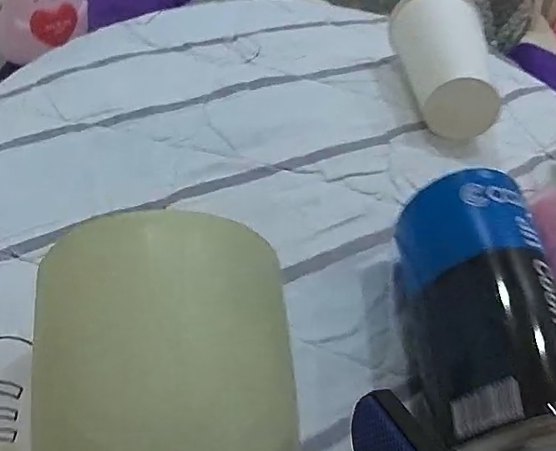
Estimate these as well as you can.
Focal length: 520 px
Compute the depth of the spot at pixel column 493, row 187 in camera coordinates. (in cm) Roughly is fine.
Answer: Somewhere near 20 cm.
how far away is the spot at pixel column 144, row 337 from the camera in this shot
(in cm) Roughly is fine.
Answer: 12 cm from the camera.
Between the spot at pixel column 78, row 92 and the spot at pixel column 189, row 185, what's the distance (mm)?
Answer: Somewhere around 102 mm.
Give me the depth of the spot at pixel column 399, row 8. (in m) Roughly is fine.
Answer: 0.34 m, roughly.
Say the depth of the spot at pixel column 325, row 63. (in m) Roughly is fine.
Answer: The spot at pixel column 325, row 63 sits about 0.35 m away.
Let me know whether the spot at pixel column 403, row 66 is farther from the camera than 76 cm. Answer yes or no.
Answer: No
